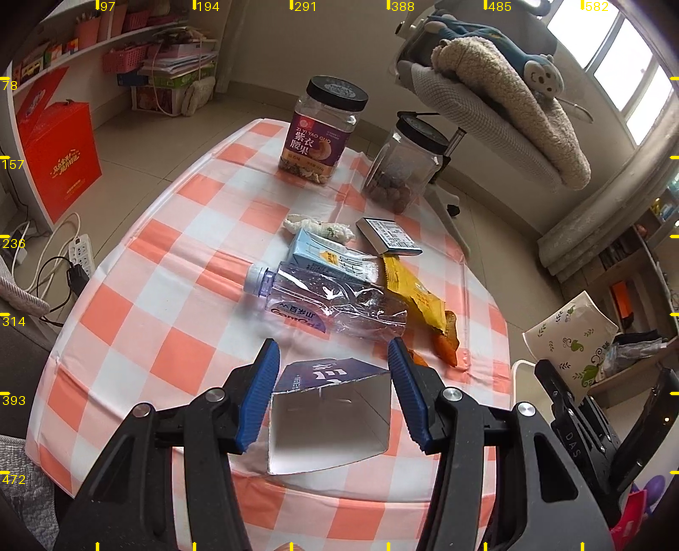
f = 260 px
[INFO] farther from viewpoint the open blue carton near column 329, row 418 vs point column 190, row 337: point column 190, row 337
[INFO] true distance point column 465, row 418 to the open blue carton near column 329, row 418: 59 mm
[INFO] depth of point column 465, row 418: 60 mm
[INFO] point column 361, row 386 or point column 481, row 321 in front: point column 361, row 386
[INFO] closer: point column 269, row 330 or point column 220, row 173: point column 269, row 330
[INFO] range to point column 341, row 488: 204 mm
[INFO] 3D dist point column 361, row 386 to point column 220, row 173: 392 mm
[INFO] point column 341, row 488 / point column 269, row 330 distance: 189 mm
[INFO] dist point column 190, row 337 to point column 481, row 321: 427 mm
